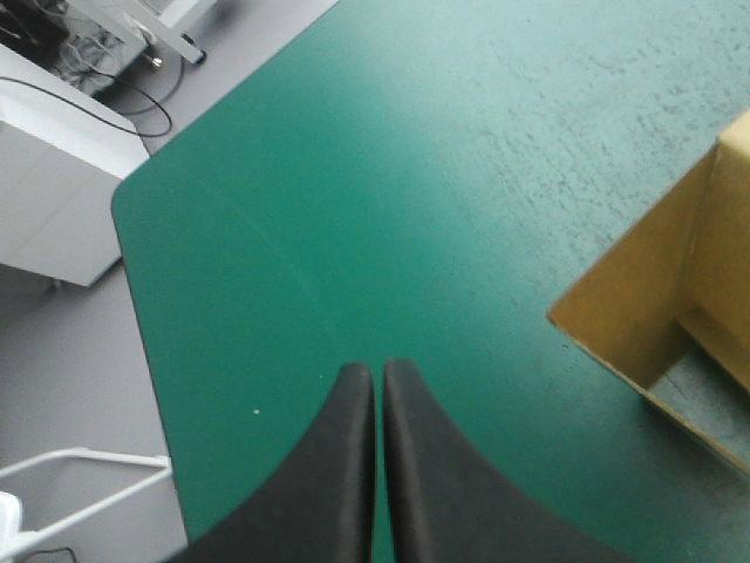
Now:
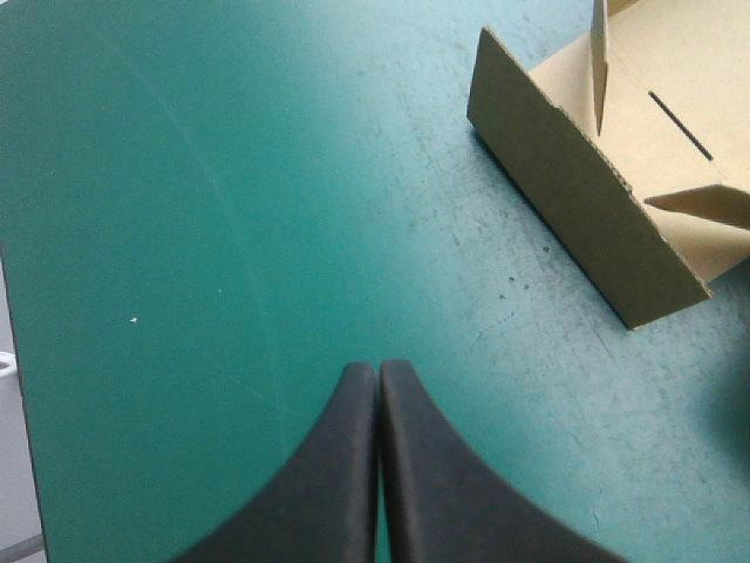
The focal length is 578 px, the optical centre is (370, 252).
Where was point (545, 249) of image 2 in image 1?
hidden
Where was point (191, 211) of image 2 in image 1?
[288, 313]
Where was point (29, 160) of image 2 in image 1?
[161, 294]
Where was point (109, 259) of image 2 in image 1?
[231, 365]
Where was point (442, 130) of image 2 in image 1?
[483, 203]
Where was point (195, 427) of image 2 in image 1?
hidden
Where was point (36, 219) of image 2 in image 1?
[172, 342]
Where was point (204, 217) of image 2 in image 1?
[299, 316]
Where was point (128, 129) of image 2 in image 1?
[231, 255]
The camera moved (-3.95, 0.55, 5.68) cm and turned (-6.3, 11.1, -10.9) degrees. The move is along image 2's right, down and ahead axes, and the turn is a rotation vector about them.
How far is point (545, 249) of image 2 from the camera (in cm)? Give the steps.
Same point in image 1: hidden, so can't triangulate
Depth ≈ 37.7 cm
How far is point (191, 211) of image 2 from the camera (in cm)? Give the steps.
Same point in image 1: (288, 313)
Lens distortion: small
Without the rotation = (288, 313) rotated by (6.3, -11.1, 10.9) degrees = (166, 223)
Parallax in x = 166 - 191 = -25 px
Pixels from centre = 166 - 370 = -204 px
Depth = (focal length * move right - pixels from centre * move ahead) / parallax = (578 * (-3.95) - (-204) * 5.68) / (-25) = (-2283.1 - (-1158.72)) / (-25) = -1124.38 / (-25) = 45.0 cm
